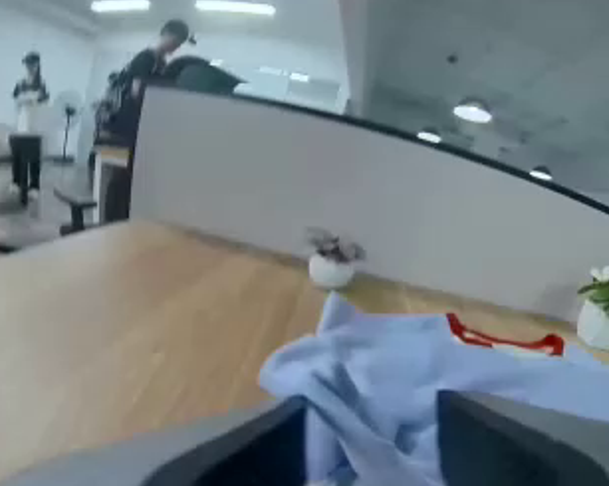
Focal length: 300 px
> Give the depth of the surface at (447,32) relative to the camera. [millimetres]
2560 millimetres
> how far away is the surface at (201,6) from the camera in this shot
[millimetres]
3303 millimetres
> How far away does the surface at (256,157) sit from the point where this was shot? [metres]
0.467 metres
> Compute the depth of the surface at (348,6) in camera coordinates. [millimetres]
1750 millimetres
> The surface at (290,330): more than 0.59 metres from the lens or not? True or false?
false
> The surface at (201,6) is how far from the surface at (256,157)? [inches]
167.3 inches
